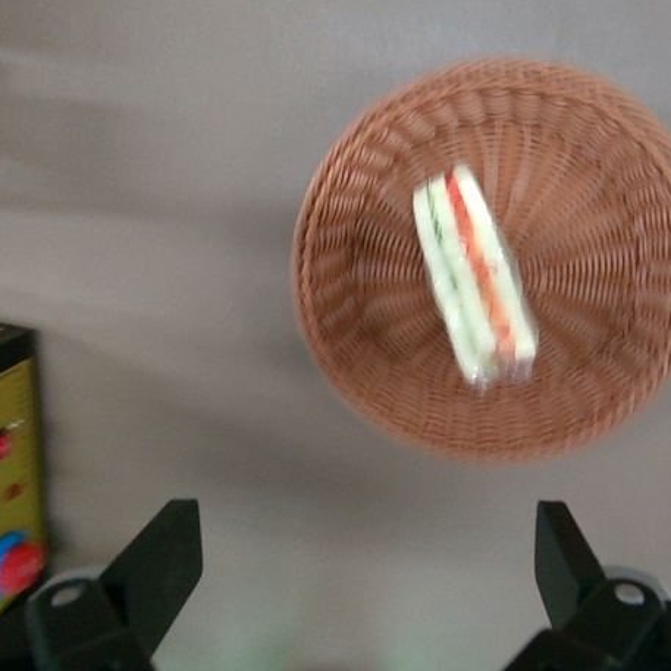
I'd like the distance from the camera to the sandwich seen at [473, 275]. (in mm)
Estimated at 365 millimetres.
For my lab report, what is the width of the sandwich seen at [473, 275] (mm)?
53 millimetres wide.
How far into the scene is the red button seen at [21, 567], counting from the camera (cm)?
50.8 centimetres.
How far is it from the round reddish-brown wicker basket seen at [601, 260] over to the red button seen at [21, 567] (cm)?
56.7 centimetres
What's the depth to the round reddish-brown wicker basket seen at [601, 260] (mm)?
Looks like 434 millimetres.
